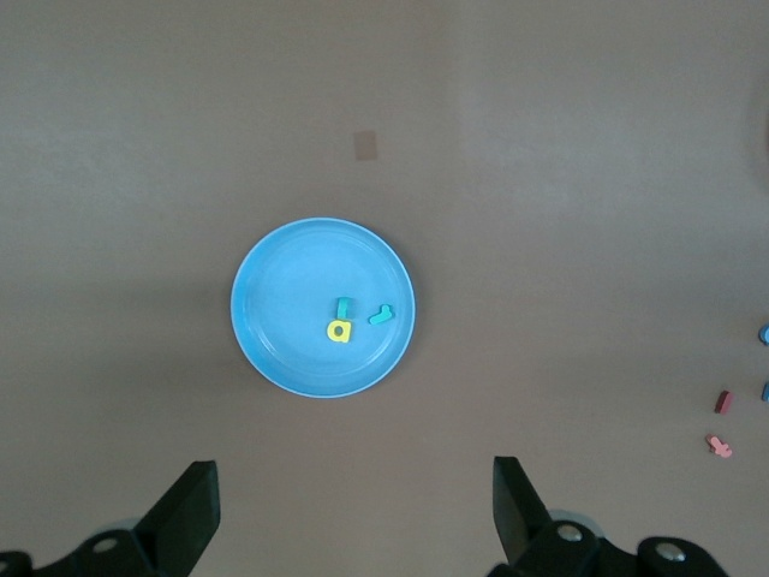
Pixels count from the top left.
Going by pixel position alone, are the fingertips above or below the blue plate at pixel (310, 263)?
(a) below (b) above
a
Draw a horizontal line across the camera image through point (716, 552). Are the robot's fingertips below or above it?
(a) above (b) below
a
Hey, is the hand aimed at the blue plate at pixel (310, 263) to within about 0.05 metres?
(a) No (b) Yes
a
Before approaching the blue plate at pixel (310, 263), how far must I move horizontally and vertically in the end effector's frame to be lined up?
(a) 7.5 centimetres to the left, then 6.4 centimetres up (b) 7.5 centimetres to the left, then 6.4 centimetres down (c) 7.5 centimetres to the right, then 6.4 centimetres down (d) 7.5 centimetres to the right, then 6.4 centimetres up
a
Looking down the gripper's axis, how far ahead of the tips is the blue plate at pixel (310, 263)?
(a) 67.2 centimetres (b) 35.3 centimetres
b
